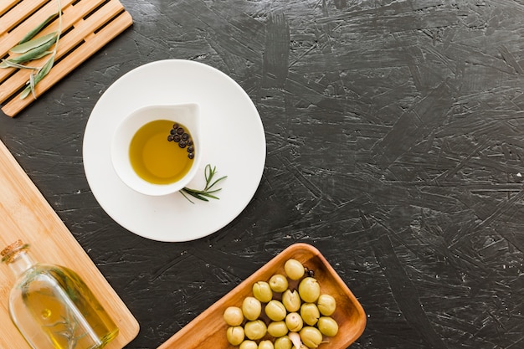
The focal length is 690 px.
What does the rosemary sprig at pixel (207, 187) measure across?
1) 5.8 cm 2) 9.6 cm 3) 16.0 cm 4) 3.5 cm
4
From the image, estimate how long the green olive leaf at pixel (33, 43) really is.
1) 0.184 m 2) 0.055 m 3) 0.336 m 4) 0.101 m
2
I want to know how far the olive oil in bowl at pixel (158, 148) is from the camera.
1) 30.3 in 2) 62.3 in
1
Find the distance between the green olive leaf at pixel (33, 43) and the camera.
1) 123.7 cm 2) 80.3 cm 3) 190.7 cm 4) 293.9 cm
2
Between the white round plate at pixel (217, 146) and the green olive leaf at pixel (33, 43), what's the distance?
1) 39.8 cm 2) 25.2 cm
2
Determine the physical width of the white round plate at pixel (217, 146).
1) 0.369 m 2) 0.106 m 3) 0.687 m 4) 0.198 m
4
